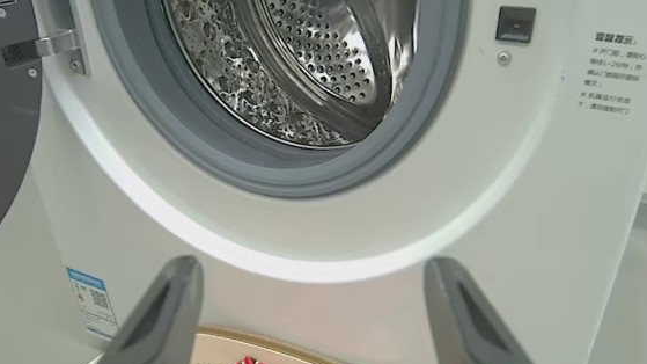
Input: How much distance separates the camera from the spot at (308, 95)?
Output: 87.3 cm
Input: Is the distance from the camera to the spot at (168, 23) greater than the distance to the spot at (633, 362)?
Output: No
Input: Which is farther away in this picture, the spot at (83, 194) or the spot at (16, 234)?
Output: The spot at (16, 234)
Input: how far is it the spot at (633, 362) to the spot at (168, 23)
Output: 70.7 cm
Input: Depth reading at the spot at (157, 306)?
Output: 9.3 cm
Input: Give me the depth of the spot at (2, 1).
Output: 48.4 cm
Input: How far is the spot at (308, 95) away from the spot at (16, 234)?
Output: 62.2 cm
